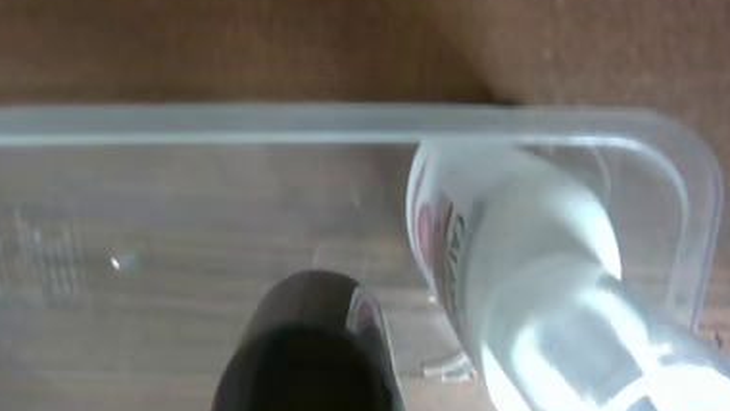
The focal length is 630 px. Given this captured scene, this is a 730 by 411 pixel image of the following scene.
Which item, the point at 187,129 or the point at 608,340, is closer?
the point at 608,340

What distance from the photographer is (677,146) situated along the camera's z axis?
238mm

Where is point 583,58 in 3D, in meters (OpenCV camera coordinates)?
(0.073, -0.049, 0.227)

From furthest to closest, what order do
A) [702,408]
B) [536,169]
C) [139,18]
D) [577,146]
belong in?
1. [577,146]
2. [139,18]
3. [536,169]
4. [702,408]

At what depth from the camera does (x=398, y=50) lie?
0.730 feet

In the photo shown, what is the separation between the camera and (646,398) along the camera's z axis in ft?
0.33

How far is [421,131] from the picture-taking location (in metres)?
0.23

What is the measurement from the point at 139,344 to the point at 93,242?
47 millimetres

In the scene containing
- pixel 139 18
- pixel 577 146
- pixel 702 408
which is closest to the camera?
pixel 702 408

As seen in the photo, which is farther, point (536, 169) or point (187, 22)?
point (187, 22)

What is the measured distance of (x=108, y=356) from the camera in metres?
0.25

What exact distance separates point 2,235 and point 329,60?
14.4 centimetres

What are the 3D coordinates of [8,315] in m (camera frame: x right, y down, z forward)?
(-0.149, 0.046, 0.241)

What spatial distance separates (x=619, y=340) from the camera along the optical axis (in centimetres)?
11.3

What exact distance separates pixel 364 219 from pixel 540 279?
0.12 metres

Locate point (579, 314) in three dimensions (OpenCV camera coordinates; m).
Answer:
(0.039, 0.021, 0.121)

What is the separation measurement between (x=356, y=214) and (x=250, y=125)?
5.1 centimetres

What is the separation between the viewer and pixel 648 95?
0.761 ft

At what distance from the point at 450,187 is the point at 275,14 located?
95 millimetres

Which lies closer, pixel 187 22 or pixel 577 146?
pixel 187 22

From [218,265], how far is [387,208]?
0.07 m

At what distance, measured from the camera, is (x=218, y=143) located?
226mm

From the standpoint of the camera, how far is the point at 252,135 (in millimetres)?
226
